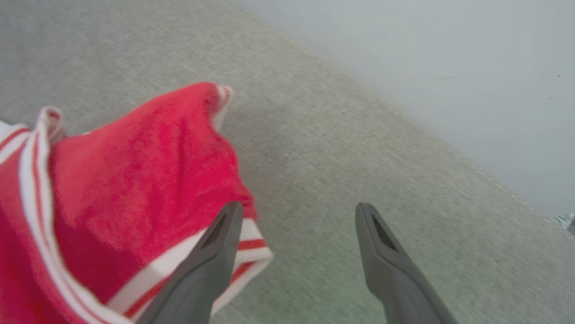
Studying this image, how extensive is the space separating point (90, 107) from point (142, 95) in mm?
31

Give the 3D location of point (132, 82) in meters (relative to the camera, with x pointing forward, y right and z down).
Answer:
(0.188, -0.101, -0.052)

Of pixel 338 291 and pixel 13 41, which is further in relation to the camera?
pixel 13 41

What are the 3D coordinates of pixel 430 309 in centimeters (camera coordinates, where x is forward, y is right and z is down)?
(6.9, 3.5, 3.6)

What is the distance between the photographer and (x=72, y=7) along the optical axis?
0.678 feet

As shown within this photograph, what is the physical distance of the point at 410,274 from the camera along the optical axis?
0.08 meters

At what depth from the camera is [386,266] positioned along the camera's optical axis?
8.2 centimetres

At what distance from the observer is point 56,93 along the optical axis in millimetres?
181

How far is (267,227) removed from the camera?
0.16 metres

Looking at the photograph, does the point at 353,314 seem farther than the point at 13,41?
No

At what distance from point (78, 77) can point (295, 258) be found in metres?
0.18

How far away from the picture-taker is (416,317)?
2.68 inches

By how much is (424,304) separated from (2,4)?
31.5cm

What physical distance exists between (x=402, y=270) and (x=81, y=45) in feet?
0.77

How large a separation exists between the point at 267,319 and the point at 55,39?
0.744 ft

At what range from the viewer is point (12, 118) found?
173 millimetres

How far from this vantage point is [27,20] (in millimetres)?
199

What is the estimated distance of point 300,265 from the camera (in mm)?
155

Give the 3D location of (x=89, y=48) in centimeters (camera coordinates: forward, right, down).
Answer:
(19.5, -13.5, -7.7)
